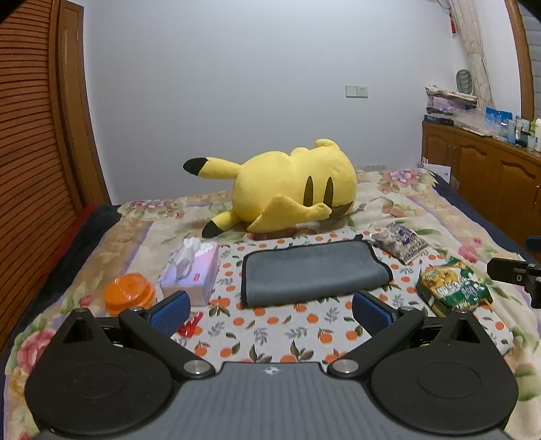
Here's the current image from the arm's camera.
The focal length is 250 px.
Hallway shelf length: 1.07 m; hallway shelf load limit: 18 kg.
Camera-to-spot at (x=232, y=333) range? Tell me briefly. Around 407 millimetres.
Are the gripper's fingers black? Yes, they're black.
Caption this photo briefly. Plush toy on a patterned tabletop
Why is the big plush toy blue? The big plush toy is actually yellow, with black-tipped ears.
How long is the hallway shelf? The hallway shelf is 1.07 m long.
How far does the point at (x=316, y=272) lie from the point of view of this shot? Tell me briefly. Around 512 millimetres.
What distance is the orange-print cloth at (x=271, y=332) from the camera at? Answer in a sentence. The orange-print cloth at (x=271, y=332) sits about 404 millimetres away.
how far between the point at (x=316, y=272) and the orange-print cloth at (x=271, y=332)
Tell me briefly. Estimated: 166 millimetres.
